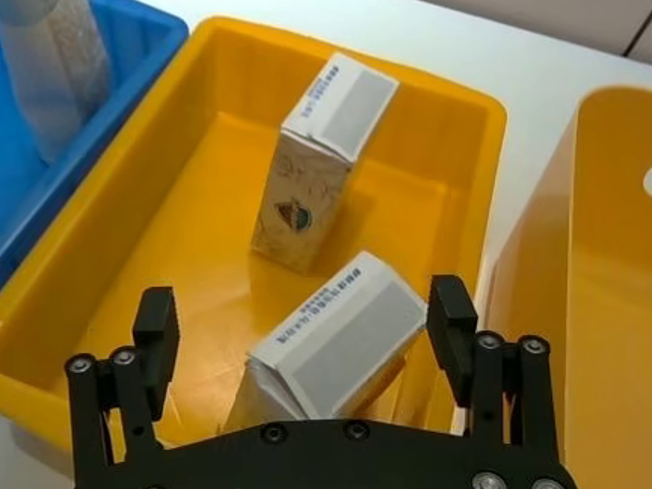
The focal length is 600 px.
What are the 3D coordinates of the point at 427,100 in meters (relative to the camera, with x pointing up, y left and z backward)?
(0.080, -0.056, -0.329)

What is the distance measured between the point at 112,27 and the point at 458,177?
0.731 feet

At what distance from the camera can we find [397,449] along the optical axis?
11.6 centimetres

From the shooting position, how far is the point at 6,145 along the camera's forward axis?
340mm

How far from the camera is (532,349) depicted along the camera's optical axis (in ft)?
0.506

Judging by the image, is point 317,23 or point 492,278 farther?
point 317,23

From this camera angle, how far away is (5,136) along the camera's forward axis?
34.3cm

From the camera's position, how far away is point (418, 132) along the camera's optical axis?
1.141ft

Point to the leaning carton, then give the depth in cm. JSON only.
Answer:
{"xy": [347, 341], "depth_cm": 19.2}

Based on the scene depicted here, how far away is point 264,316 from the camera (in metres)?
0.308

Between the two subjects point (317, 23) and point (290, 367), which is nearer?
point (290, 367)

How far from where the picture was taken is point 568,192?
23.2 centimetres

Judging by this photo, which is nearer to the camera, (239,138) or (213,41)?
(213,41)

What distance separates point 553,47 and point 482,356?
408 millimetres

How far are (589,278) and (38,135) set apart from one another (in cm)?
32.5

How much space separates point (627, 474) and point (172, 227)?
0.869 ft

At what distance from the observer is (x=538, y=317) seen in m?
0.229

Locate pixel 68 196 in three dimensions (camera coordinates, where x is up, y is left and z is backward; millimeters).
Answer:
(22, 118, -263)
